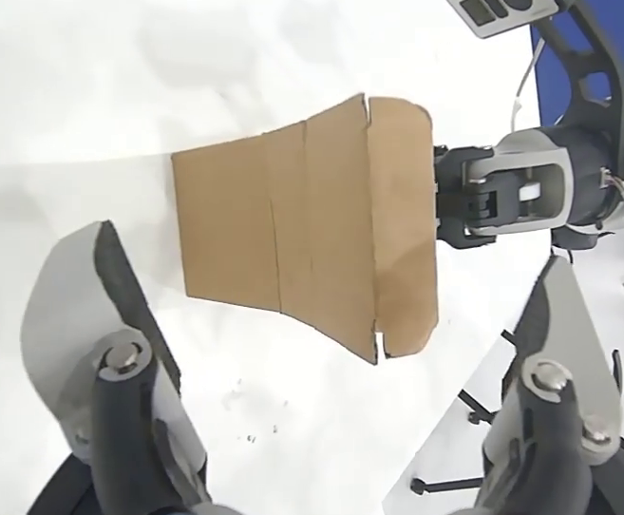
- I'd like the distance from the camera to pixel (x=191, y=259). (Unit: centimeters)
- About 25.0 cm from the camera.
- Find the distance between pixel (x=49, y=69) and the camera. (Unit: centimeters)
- 20.5 cm.
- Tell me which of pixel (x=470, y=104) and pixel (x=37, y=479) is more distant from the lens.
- Pixel (x=470, y=104) sits farther back.
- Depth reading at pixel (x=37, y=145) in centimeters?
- Maybe 20.2 cm.
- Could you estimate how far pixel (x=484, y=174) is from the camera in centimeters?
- 20.6 cm or so.
